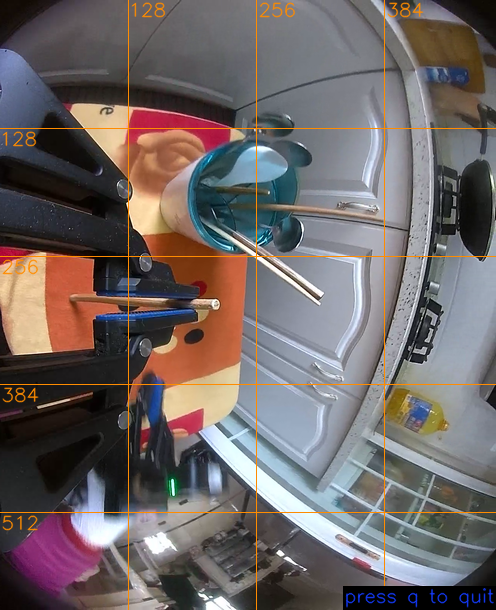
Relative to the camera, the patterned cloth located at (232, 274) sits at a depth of 40 centimetres.
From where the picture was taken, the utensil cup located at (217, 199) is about 25 centimetres away.
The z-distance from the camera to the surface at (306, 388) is 70 centimetres.
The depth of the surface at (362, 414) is 52 centimetres.
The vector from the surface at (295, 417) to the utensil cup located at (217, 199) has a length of 77 centimetres.
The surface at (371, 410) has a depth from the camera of 50 centimetres.
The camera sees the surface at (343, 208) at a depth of 50 centimetres.
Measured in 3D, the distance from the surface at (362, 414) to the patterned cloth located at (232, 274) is 50 centimetres.
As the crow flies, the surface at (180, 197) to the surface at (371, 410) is 62 centimetres.
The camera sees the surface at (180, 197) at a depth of 21 centimetres.
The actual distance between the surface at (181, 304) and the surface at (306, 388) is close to 68 centimetres.
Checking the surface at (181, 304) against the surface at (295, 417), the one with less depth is the surface at (181, 304).
